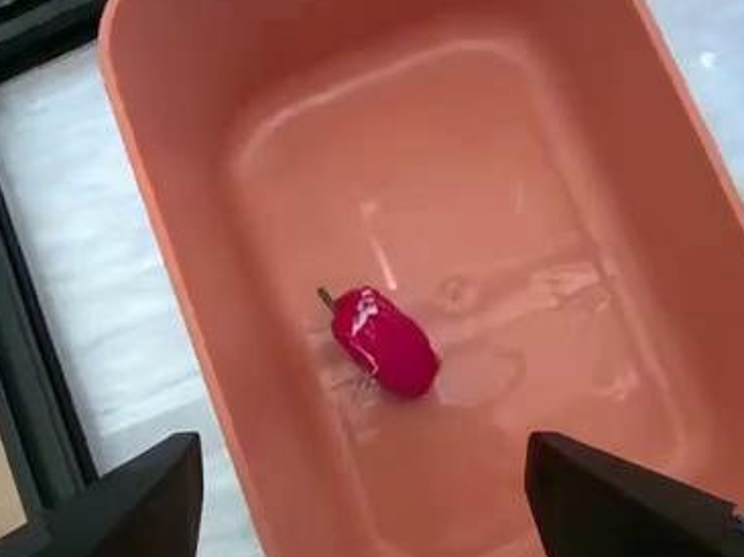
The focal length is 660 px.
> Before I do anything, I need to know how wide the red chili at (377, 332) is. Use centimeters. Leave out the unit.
2.2
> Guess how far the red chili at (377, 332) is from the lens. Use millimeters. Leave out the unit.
211
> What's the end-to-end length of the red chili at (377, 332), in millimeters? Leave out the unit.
41
